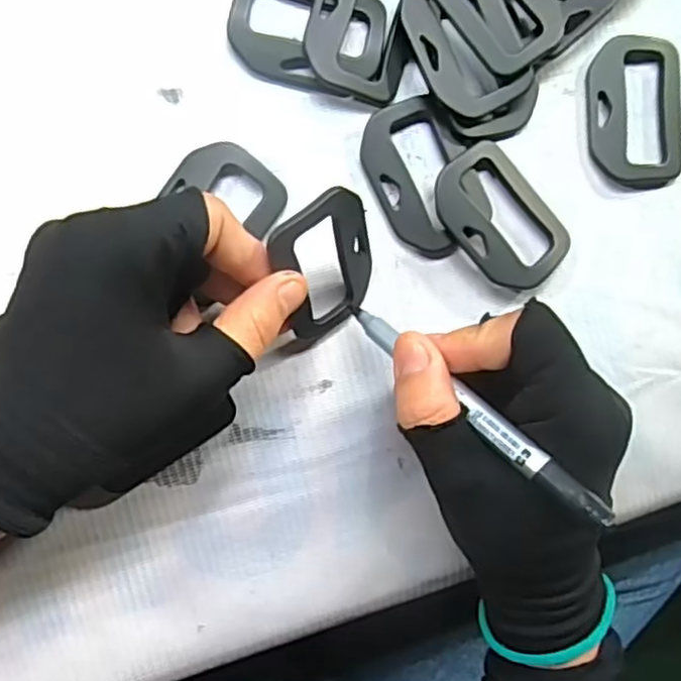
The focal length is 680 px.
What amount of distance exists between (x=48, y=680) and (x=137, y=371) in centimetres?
14.7

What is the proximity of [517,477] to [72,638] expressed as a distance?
0.182m

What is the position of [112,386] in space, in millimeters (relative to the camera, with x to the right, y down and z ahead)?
(-66, 14, 198)

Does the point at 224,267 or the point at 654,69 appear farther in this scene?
the point at 654,69

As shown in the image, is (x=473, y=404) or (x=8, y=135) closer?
(x=473, y=404)

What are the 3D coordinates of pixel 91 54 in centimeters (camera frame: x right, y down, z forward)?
(-9.6, -11.0, 27.0)

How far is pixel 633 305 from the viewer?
0.298m

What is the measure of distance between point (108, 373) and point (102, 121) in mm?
122

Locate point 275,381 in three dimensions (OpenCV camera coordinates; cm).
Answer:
(-2.6, 1.7, 27.6)

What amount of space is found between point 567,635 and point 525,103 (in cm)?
21.2

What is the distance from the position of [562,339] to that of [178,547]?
0.167m

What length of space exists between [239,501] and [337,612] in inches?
2.46

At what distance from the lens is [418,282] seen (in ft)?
0.937

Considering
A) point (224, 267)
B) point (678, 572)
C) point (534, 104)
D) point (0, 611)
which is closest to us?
point (224, 267)

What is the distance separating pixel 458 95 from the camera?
27.8 cm

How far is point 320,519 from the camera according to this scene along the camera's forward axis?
278mm

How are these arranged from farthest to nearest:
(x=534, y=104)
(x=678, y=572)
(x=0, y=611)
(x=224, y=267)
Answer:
(x=678, y=572)
(x=534, y=104)
(x=0, y=611)
(x=224, y=267)

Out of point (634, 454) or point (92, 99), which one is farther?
point (634, 454)

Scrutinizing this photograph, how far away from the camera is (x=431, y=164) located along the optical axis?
28.5 centimetres

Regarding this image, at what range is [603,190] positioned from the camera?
297mm

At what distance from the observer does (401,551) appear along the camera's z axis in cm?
28.3

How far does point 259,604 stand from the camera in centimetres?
27.4

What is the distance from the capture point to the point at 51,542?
262mm
